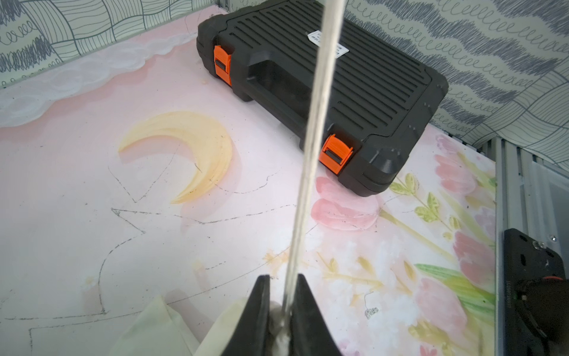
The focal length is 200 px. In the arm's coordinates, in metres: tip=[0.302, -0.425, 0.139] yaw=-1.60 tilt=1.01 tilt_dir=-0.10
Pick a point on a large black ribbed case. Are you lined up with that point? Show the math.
Large black ribbed case: pixel (388, 92)
Spot straight below the gripper: (281, 286)
Gap right in the image: about 0.174 m
Gap up in the image: about 0.247 m
Image right, in the arm's axes = (cos(yaw), sin(yaw)) = (cos(-1.60), sin(-1.60)) = (-0.029, -1.000)
Image up, in the arm's axes = (-sin(yaw), cos(yaw)) = (1.000, -0.029)
Move = gap right * image right + gap up * image up = 0.174 * (-0.029, -1.000) + 0.247 * (1.000, -0.029) = (0.242, -0.181) m
Goal = tip + move = (0.302, -0.425) + (0.242, -0.181) = (0.544, -0.606) m
Length of the move = sqrt(0.242^2 + (-0.181)^2) = 0.302 m
Lined up (within 0.02 m)? 0.302 >= 0.02, so no
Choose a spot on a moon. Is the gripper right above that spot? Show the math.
Moon: pixel (188, 126)
Spot straight below the gripper: (281, 286)
Gap right in the image: about -0.127 m
Gap up in the image: about 0.210 m
Image right, in the arm's axes = (cos(yaw), sin(yaw)) = (cos(-1.60), sin(-1.60)) = (-0.029, -1.000)
Image up, in the arm's axes = (-sin(yaw), cos(yaw)) = (1.000, -0.029)
Move = gap right * image right + gap up * image up = -0.127 * (-0.029, -1.000) + 0.210 * (1.000, -0.029) = (0.214, 0.121) m
Goal = tip + move = (0.302, -0.425) + (0.214, 0.121) = (0.516, -0.304) m
Length of the move = sqrt(0.214^2 + 0.121^2) = 0.246 m
Lined up (within 0.02 m)? 0.246 >= 0.02, so no
